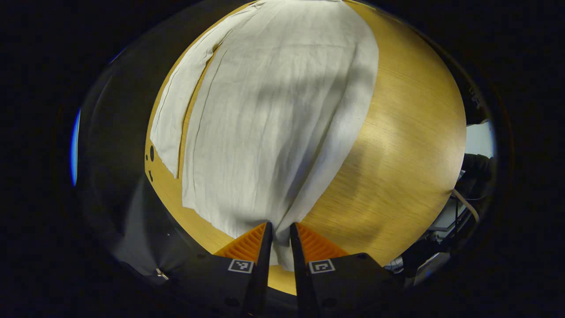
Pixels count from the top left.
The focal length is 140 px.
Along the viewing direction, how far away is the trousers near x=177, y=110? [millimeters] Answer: It's about 219 mm away.
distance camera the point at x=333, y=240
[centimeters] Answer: I'd say 12.3 cm.
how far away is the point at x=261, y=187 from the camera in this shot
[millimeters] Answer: I'd estimate 145 mm.
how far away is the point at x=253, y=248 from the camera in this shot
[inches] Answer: About 3.3 in.
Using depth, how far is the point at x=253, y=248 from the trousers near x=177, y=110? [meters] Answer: Somewhere around 0.312 m.
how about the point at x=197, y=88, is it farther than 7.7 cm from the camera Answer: Yes
